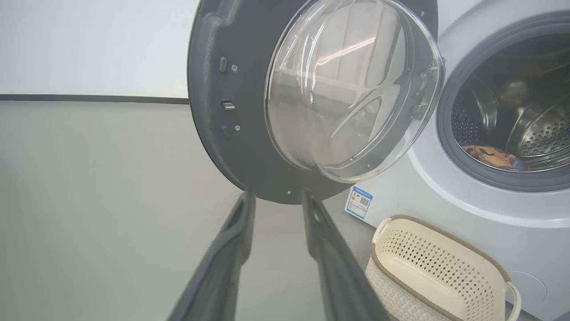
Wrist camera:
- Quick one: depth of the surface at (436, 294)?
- 20.9 inches.
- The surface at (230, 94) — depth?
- 10.5 inches.
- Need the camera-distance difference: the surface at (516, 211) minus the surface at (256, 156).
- 4.5 inches.
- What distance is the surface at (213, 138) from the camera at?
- 11.3 inches.
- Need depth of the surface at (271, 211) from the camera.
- 28.9 inches.
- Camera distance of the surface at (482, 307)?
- 18.2 inches.
